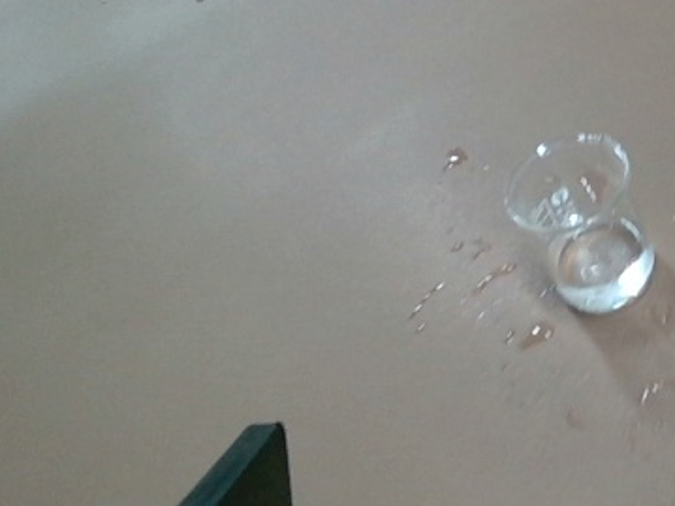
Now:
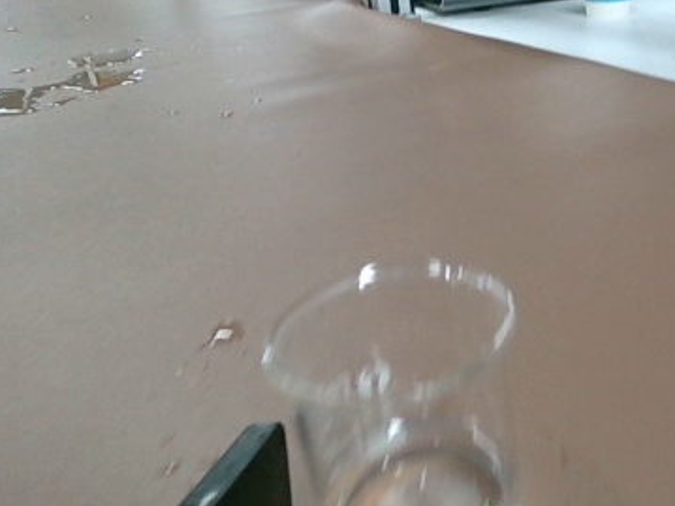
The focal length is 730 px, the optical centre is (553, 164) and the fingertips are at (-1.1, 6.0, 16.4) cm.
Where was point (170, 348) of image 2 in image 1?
[427, 172]
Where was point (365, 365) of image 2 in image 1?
[554, 191]
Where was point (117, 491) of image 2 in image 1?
[436, 261]
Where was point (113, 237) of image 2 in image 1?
[354, 92]
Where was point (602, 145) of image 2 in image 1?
out of view
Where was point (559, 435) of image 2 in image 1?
[671, 206]
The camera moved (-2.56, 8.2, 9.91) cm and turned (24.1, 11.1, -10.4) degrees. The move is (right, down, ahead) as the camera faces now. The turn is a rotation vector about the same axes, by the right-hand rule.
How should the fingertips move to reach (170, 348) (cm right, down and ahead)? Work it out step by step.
In image 1: (427, 172)
Lens distortion: small
Corrected for the turn = (427, 172) rotated by (-24.1, -11.1, 10.4) degrees = (223, 467)
Parallax in y = 467 - 348 = 119 px
Pixels from centre = 467 - 164 = 303 px
Depth = (focal length * move down - pixels from centre * move ahead) / parallax = (730 * 8.2 - 303 * 9.91) / 119 = (5986 - 3002.73) / 119 = 2983.27 / 119 = 25.1 cm
Right of the camera ≈ -13.3 cm
Down from the camera ≈ 6.4 cm
Offset = (right, down, depth) - fingertips = (-13.3, 6.4, 25.1) - (-1.1, 6.0, 16.4) = (-12.2, 0.4, 8.7) cm
Would closing now pinch that exact spot? no
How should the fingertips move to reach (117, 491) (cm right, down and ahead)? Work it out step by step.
In image 1: (436, 261)
Lens distortion: small
Corrected for the turn = (436, 261) rotated by (-24.1, -11.1, 10.4) degrees = (199, 586)
Parallax in y = 586 - 491 = 95 px
Pixels from centre = 586 - 164 = 422 px
Depth = (focal length * move down - pixels from centre * move ahead) / parallax = (730 * 8.2 - 422 * 9.91) / 95 = (5986 - 4182.02) / 95 = 1803.98 / 95 = 19.0 cm
Right of the camera ≈ -11.5 cm
Down from the camera ≈ 8.7 cm
Offset = (right, down, depth) - fingertips = (-11.5, 8.7, 19.0) - (-1.1, 6.0, 16.4) = (-10.4, 2.7, 2.6) cm
Would closing now pinch that exact spot? no
